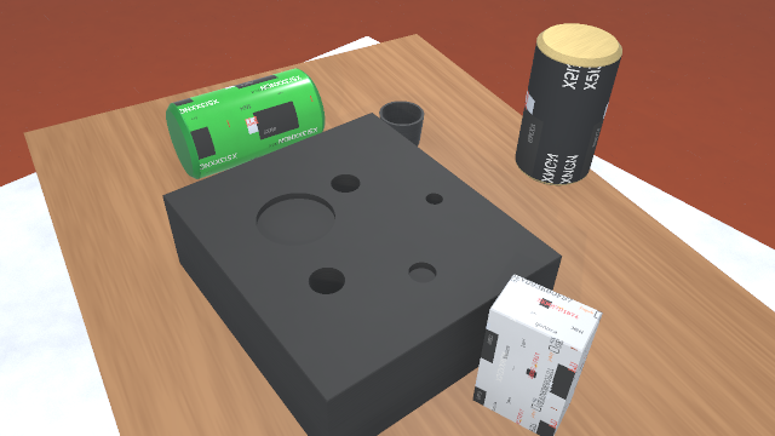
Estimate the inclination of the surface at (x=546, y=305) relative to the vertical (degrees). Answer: around 90°
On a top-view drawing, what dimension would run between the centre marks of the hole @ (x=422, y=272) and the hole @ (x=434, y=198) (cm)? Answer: around 7.1 cm
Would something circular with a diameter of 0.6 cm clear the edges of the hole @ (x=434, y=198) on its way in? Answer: yes
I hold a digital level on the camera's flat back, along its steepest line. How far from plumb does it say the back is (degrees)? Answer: around 42°
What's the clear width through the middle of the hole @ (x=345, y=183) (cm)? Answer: around 2.1 cm
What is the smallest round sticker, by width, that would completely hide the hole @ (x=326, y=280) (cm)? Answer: around 2.2 cm
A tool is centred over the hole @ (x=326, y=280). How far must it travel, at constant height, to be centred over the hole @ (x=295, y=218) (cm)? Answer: around 6.1 cm
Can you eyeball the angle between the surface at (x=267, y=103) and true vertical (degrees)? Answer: around 53°
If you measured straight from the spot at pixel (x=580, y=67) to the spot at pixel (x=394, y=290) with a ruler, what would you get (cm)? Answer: around 23.4 cm
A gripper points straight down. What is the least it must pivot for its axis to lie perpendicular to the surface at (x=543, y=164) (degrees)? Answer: around 90°
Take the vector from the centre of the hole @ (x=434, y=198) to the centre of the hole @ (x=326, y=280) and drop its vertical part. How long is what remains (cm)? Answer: around 10.4 cm
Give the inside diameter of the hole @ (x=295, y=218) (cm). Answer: around 5.2 cm
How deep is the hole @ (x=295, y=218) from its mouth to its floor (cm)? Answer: around 0.5 cm
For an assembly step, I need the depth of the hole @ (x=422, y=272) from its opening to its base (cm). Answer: around 0.5 cm
